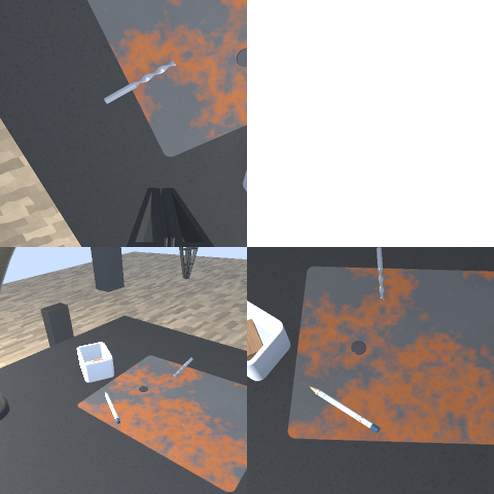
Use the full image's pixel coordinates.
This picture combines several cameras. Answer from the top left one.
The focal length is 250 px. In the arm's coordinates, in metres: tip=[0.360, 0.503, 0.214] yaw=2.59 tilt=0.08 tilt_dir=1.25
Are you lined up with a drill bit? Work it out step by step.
Drill bit: at (136, 83)
Going straight down, the gripper lands at: (142, 80)
Offset right in the image ≈ -0.008 m
Offset up in the image ≈ -0.005 m
Image right, in the arm's axes = (cos(yaw), sin(yaw)) = (cos(2.59), sin(2.59)) = (-0.852, 0.524)
Image up, in the arm's axes = (-sin(yaw), cos(yaw)) = (-0.524, -0.852)
Move = offset right × image right + offset up × image up = -0.008 × (-0.852, 0.524) + (-0.005) × (-0.524, -0.852) = (0.009, 0.000) m
Target = tip + move = (0.360, 0.503) + (0.009, 0.000) = (0.369, 0.503) m
Distance to move = √(0.009² + 0.000²) = 0.009 m
Lined up (within 0.02 m)? 0.009 < 0.02, so yes
